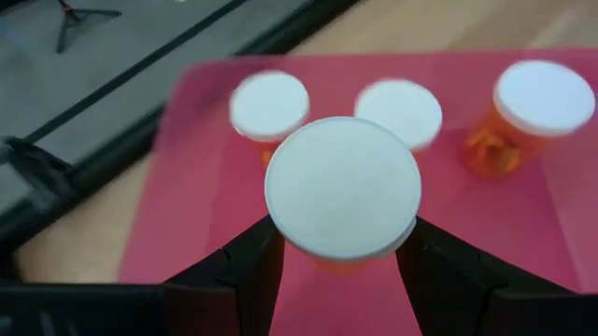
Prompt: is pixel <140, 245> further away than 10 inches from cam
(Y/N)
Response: N.

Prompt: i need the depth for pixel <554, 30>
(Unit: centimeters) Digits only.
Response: 26.0

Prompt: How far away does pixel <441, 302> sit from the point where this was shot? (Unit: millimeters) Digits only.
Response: 72

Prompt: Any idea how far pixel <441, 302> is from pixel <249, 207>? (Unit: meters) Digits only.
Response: 0.154

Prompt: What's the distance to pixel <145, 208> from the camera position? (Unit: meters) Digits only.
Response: 0.215

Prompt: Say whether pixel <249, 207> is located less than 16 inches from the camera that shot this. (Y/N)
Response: Y.

